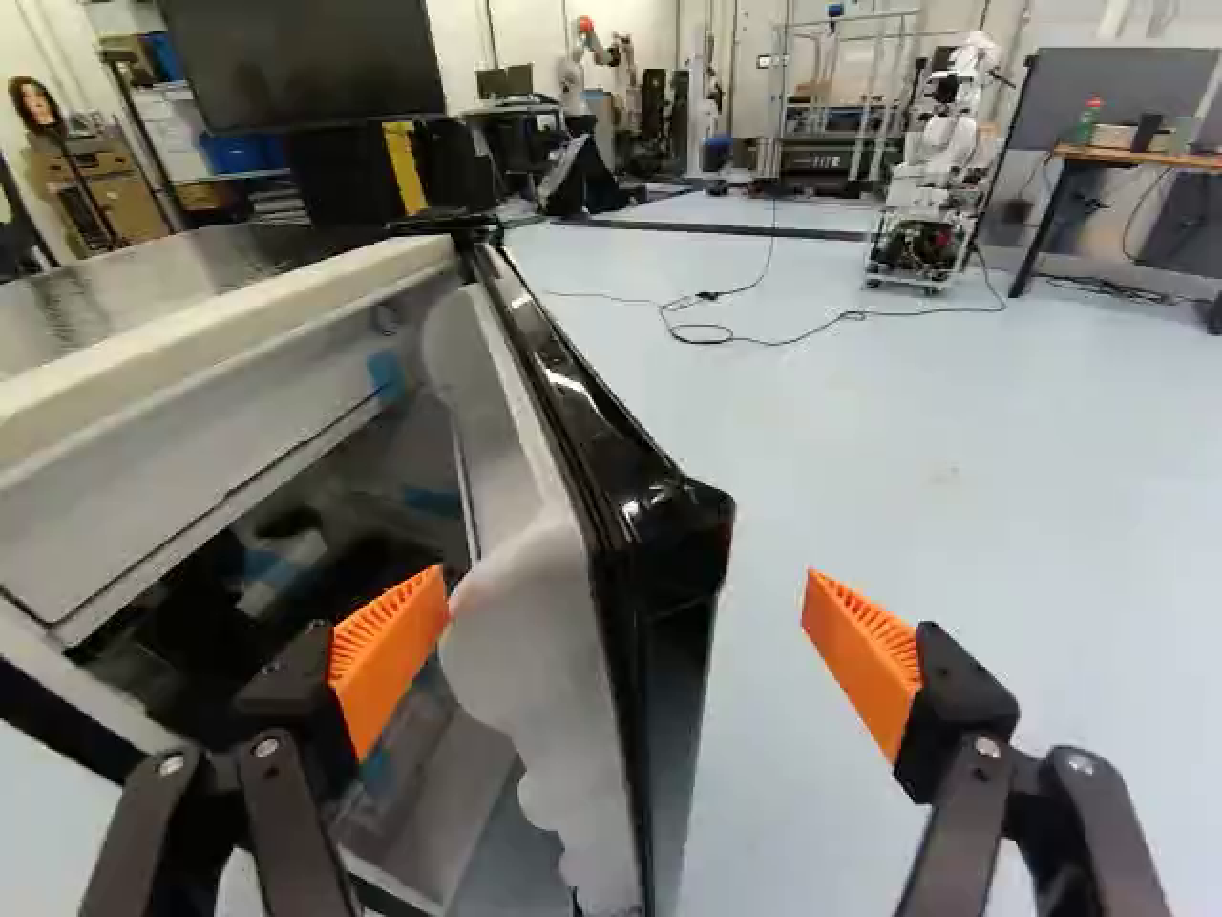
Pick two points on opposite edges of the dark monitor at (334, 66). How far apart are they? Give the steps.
True size: about 159.8 cm
Opposite edges: (184, 66), (436, 66)
Size in pixels = 436 - 184 = 252 px
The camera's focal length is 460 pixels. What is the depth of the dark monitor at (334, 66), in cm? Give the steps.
Distance from the camera = focal length * true size / size in pixels = 460 * 159.8 / 252 = 291.7 cm
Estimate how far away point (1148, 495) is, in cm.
128.8
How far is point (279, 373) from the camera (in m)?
0.370
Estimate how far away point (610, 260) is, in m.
3.458
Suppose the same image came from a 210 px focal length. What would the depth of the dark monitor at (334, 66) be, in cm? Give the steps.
Distance from the camera = focal length * true size / size in pixels = 210 * 159.8 / 252 = 133.2 cm
